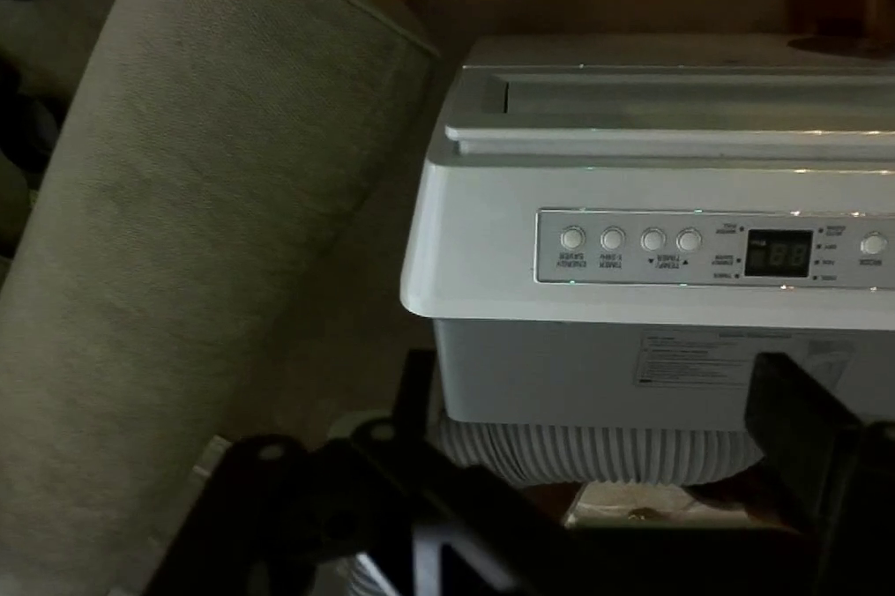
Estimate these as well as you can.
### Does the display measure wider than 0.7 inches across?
yes

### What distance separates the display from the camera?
about 16.0 inches

